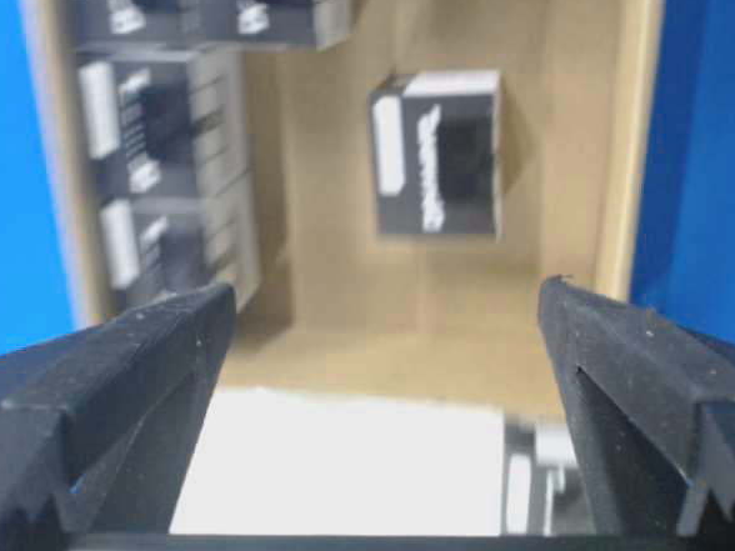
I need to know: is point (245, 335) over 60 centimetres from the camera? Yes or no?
no

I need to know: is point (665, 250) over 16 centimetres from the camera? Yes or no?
yes

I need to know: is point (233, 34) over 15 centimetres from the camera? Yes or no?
yes

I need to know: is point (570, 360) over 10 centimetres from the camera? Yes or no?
yes

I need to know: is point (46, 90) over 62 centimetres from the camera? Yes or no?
no

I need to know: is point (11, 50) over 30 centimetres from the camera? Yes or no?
yes

